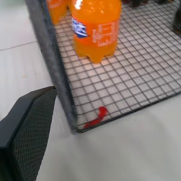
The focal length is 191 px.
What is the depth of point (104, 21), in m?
0.220
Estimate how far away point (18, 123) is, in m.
0.064
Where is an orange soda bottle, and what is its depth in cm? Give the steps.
Location: (96, 10)
Edges: (70, 10), (120, 11)
Size in pixels = √((120 − 70)² + (11 − 10)²) = 50 px
Actual size ≈ 5.9 cm
Depth = focal length × actual size ÷ size in pixels = 191 × 5.9 ÷ 50 = 22.5 cm
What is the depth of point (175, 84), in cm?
24.9
